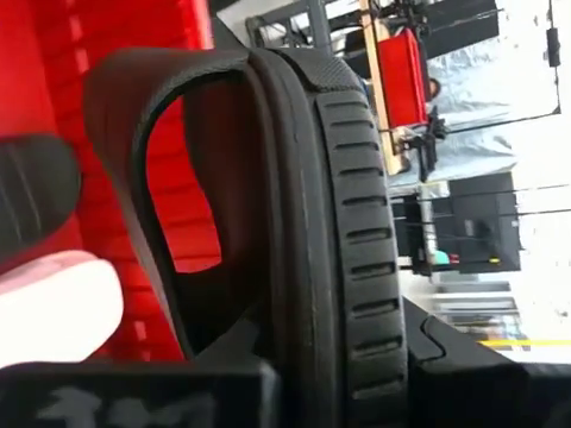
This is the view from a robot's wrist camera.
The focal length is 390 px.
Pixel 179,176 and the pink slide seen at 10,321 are 0.17 metres apart.
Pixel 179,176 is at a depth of 0.36 metres.
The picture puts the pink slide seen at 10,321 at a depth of 0.27 metres.
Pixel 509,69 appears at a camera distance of 3.21 metres.
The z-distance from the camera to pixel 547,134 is 3.21 metres.
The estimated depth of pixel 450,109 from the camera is 3.40 metres.
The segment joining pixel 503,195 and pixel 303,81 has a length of 2.73 metres.
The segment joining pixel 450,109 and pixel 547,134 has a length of 0.81 metres.
